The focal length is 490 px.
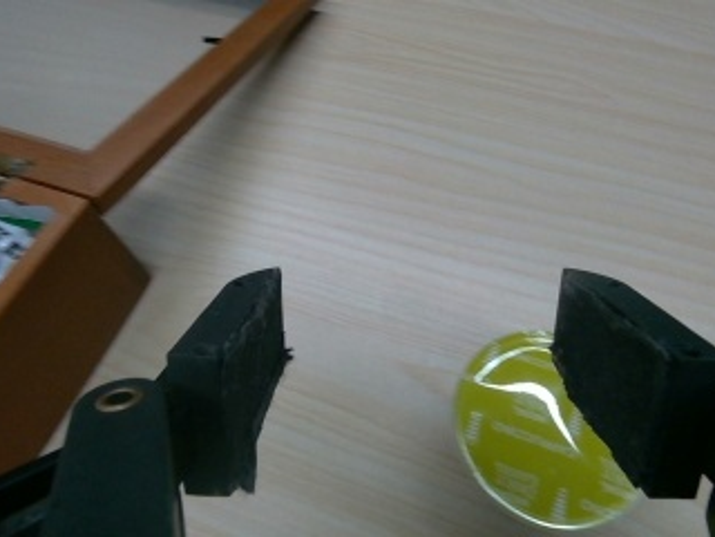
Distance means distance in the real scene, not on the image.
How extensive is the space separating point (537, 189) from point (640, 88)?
91 mm

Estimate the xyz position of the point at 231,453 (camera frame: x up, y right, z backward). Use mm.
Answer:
(-27, -18, -71)

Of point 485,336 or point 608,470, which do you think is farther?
point 485,336

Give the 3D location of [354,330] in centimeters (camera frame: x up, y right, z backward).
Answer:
(-2.3, -0.1, -18.4)

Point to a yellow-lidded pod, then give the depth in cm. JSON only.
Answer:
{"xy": [535, 448], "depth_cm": 12.7}

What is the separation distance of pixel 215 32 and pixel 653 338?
0.942ft

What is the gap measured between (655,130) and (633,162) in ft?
0.084

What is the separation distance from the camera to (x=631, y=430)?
70mm

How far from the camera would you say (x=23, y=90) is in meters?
0.262

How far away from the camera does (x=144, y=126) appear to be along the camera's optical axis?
18.4cm

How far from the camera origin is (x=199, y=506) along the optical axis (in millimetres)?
157

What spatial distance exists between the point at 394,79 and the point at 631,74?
0.124 meters

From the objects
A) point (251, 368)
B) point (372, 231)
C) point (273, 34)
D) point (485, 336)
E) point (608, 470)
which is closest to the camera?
point (251, 368)

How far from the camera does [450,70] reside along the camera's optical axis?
25.5 centimetres

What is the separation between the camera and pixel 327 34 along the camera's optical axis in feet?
0.903

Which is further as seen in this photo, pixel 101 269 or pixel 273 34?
pixel 273 34

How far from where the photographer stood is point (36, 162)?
16.9 cm

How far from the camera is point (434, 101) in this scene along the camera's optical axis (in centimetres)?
24.3
